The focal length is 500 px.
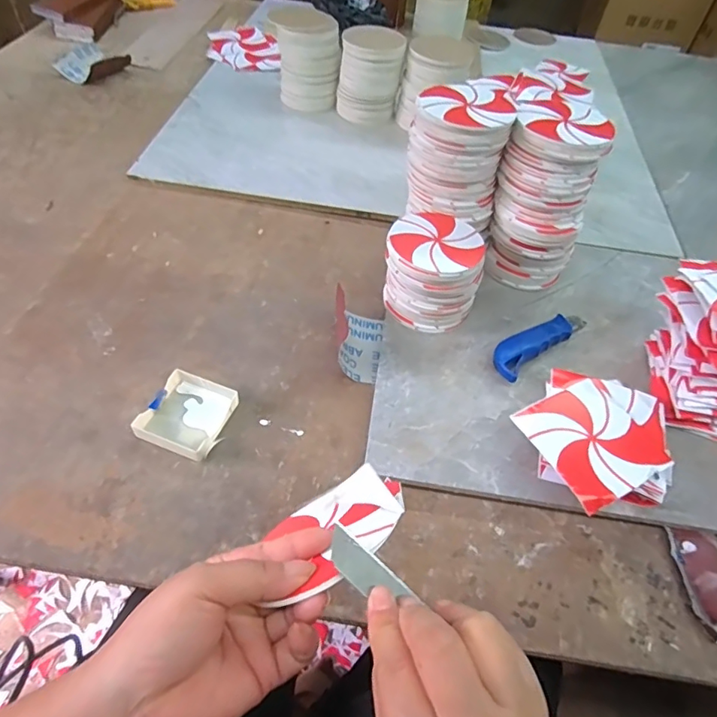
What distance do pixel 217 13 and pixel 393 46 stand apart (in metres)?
0.57

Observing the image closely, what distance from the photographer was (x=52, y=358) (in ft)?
1.69

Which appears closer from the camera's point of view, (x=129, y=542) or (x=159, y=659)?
(x=159, y=659)

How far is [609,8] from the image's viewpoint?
225.7 centimetres

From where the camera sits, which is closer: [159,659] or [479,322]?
[159,659]

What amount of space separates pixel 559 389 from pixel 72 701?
43.2 cm

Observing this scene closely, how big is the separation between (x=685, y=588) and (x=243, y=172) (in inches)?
28.29

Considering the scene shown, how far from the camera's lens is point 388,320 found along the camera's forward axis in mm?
568

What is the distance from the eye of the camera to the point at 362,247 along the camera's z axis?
0.67 metres

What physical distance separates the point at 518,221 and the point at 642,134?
52.6 centimetres

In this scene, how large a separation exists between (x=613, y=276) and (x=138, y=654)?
656 millimetres

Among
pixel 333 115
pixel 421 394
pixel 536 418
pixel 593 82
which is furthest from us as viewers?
pixel 593 82

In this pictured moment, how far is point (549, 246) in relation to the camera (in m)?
0.56

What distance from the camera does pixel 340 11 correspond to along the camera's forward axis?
3.005 ft

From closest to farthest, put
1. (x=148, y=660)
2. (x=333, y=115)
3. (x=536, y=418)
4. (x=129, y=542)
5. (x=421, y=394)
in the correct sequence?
(x=148, y=660) → (x=129, y=542) → (x=536, y=418) → (x=421, y=394) → (x=333, y=115)

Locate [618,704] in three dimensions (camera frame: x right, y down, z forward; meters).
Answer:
(0.433, 0.578, 0.829)

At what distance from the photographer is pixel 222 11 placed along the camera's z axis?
1.12 m

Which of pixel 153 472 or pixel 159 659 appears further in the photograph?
pixel 153 472

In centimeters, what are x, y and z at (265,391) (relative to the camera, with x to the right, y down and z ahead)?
(-9.6, 3.4, 51.2)

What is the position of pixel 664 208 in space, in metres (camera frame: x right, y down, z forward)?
(0.466, -0.228, 0.756)

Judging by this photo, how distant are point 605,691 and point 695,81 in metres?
1.21

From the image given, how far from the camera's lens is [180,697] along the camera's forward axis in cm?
21.3

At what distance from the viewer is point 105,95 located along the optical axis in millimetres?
853
